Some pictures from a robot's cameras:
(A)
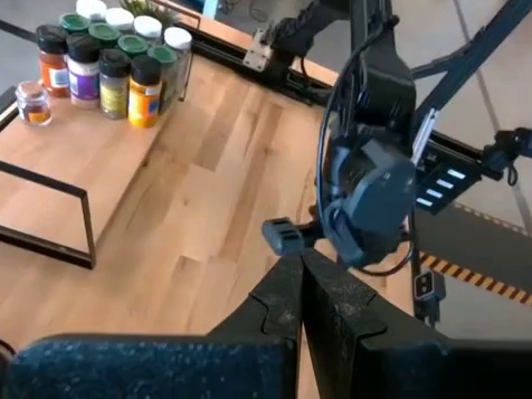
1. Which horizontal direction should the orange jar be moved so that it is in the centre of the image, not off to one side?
right
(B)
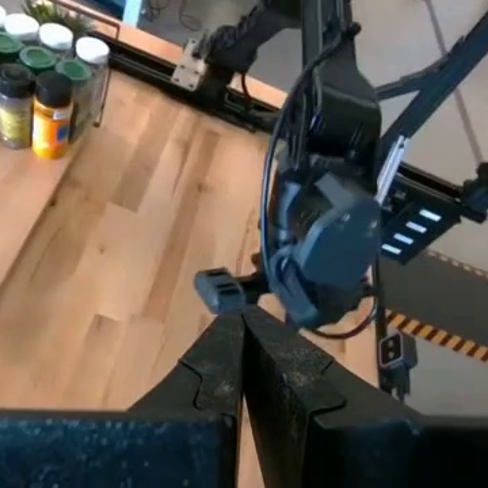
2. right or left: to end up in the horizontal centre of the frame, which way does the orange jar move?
right
